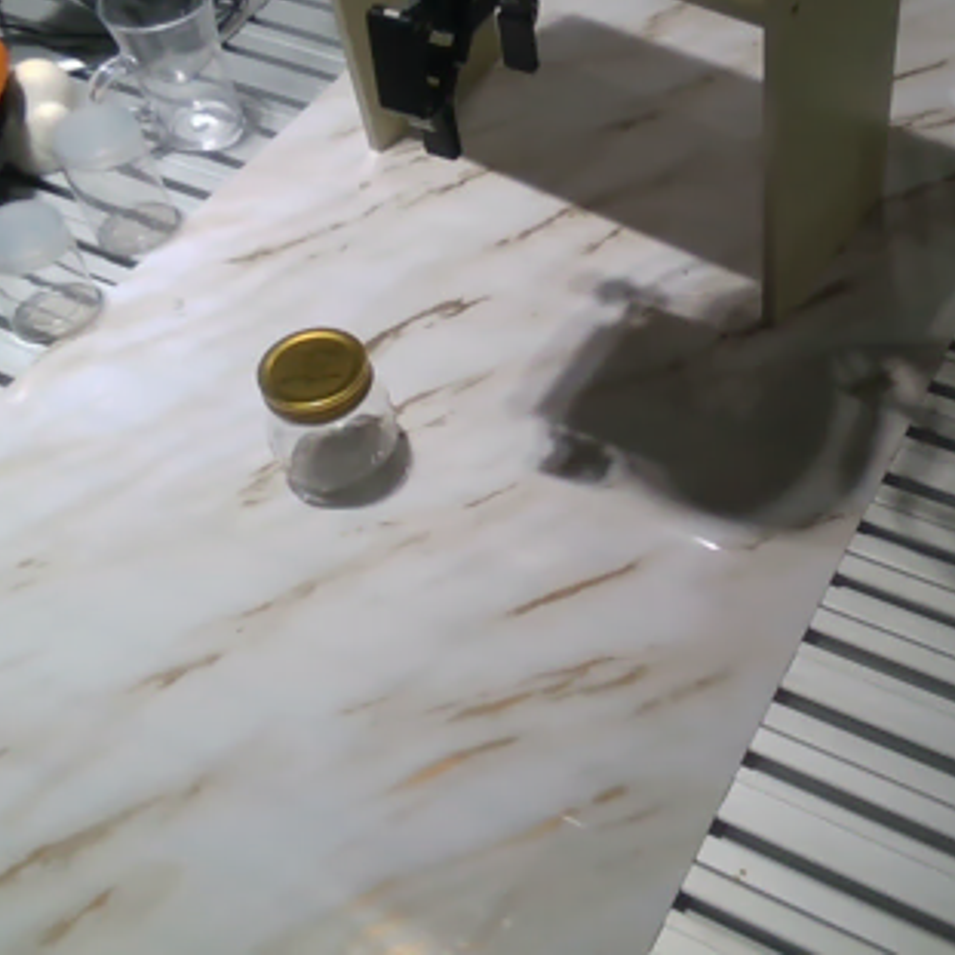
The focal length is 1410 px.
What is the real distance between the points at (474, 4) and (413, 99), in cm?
6.2
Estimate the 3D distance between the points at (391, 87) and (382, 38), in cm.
3.2
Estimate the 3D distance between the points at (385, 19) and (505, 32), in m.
0.13
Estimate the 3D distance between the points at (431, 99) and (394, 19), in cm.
5.7
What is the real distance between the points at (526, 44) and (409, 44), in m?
0.13
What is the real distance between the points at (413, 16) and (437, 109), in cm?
6.7
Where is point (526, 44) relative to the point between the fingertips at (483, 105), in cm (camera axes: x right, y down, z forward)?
2.5, -3.9, 0.8
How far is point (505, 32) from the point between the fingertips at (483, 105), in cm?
4.9
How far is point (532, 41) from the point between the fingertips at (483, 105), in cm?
5.0
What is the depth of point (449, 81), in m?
0.78
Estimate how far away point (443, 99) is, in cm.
77.4
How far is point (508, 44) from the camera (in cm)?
85.7
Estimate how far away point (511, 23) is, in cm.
84.3
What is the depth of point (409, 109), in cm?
76.0
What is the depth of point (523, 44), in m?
0.85
